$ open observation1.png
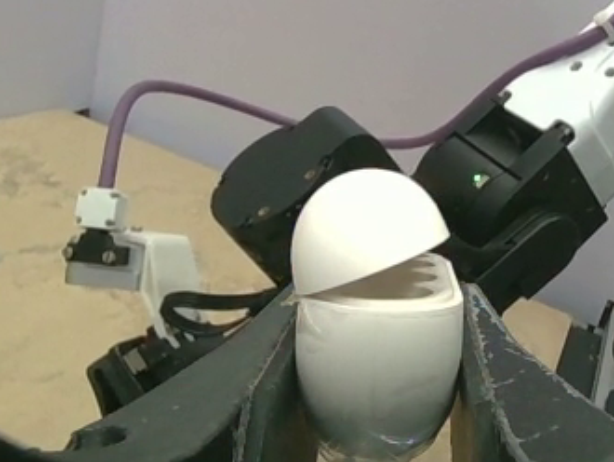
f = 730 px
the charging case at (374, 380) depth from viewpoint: 11.1 centimetres.
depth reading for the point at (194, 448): 7.0 centimetres.
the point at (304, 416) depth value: 11.5 centimetres.
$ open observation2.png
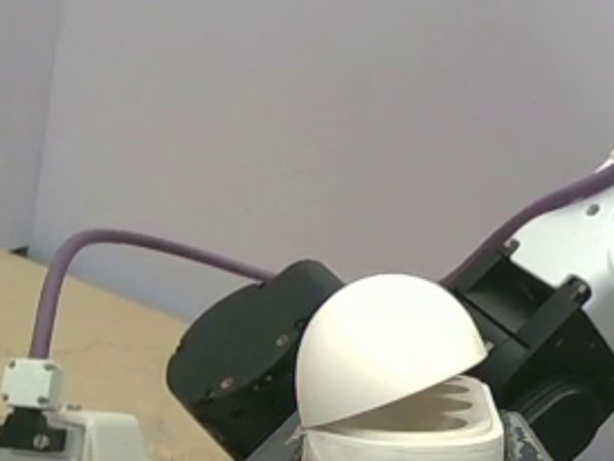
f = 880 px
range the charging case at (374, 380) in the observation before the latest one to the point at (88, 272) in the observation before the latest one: 26.5 centimetres.
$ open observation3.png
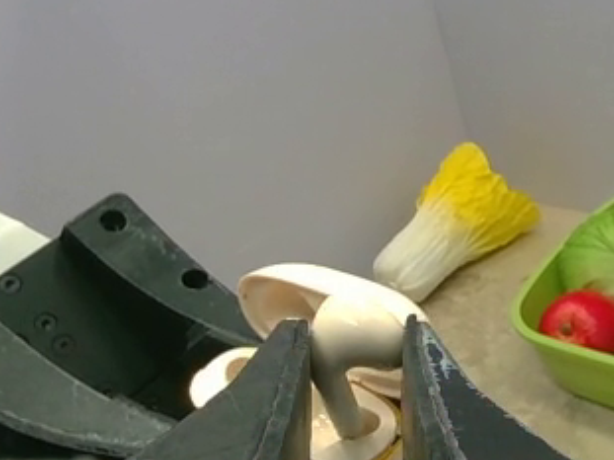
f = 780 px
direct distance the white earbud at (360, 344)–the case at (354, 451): 2.8 centimetres.
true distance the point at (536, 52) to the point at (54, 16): 51.2 centimetres.
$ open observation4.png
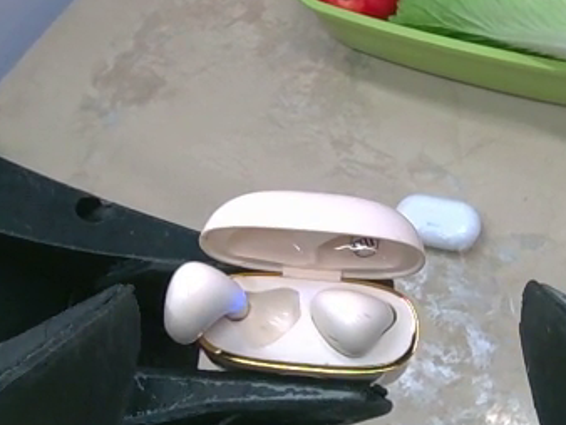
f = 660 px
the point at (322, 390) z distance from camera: 15.4 centimetres.
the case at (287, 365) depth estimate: 15.3 centimetres.
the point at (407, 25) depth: 54.6 centimetres.
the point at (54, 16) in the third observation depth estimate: 74.5 centimetres.
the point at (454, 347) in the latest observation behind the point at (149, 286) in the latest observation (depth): 29.4 centimetres.
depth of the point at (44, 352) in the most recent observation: 10.4 centimetres.
